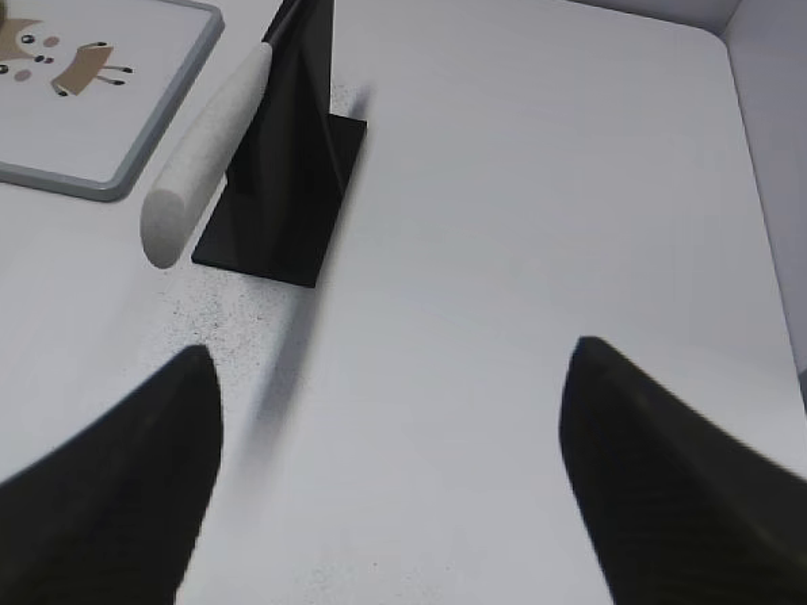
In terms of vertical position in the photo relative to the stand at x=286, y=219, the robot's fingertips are further down.
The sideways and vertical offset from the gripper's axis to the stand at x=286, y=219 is 66 mm to the left and 84 mm down.
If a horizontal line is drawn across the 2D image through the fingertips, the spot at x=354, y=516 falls below it.
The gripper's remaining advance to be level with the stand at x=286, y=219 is 302 mm.
